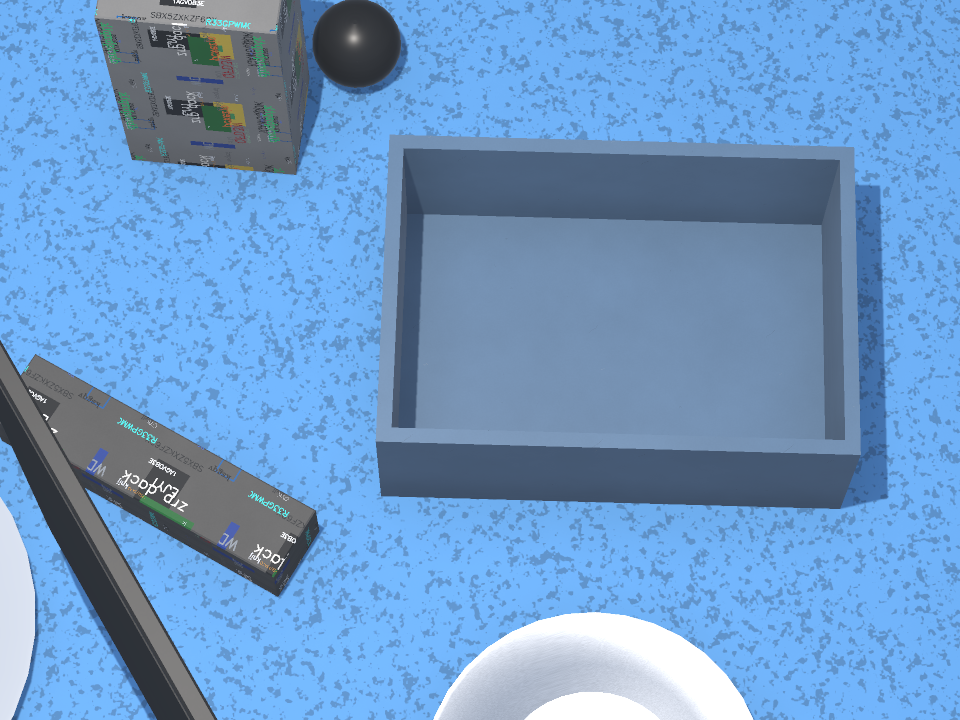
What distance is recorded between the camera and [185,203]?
1610mm

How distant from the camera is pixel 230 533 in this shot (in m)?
1.499

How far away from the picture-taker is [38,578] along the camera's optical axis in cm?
152.9

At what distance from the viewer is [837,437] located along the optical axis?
1.498 m

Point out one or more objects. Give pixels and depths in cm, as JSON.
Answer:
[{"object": "bin", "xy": [619, 322], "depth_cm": 158.1}]

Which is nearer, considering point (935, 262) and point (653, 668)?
point (653, 668)

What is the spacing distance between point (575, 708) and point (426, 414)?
18.5cm

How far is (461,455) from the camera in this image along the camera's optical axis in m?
1.480

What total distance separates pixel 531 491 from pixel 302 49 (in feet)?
0.929

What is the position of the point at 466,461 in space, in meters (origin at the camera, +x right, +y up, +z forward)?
(-0.007, -0.054, 1.488)

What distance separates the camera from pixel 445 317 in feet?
5.189

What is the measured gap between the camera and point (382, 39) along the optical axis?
159.9 centimetres

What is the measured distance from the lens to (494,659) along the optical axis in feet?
4.897

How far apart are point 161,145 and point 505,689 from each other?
0.369 metres

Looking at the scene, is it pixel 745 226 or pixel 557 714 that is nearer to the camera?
pixel 557 714

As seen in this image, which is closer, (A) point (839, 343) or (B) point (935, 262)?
(A) point (839, 343)

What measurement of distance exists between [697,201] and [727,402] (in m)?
0.114

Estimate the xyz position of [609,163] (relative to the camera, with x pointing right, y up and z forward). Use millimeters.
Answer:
(71, 107, 1535)
